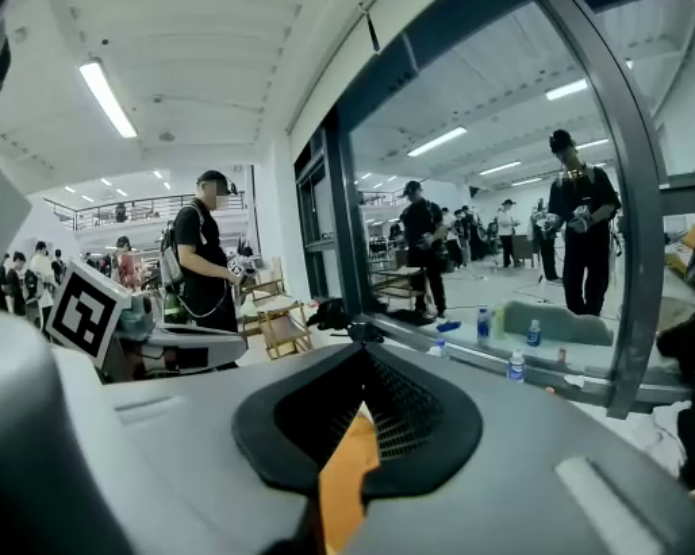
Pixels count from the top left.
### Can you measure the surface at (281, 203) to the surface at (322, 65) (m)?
About 1.49 metres apart.

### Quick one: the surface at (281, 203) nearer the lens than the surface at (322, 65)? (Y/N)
N.

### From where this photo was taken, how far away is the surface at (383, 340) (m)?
That's 1.30 metres.

